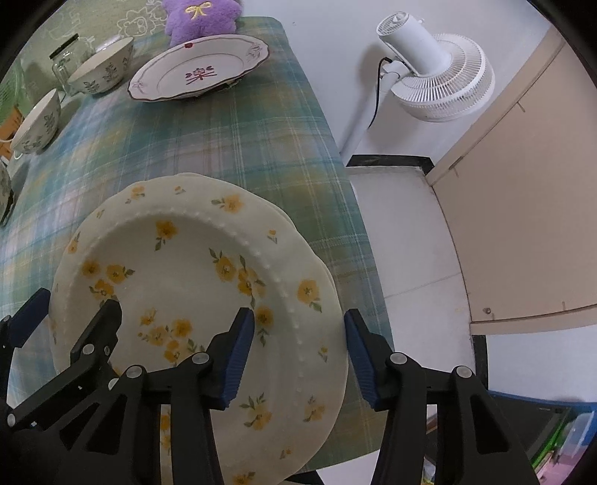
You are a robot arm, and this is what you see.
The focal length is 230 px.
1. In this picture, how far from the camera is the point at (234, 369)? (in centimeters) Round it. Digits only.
8
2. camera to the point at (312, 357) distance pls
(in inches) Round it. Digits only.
4
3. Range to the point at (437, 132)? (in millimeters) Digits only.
801
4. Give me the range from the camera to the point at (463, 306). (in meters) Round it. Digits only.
0.93
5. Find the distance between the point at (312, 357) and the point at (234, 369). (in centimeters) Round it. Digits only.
4
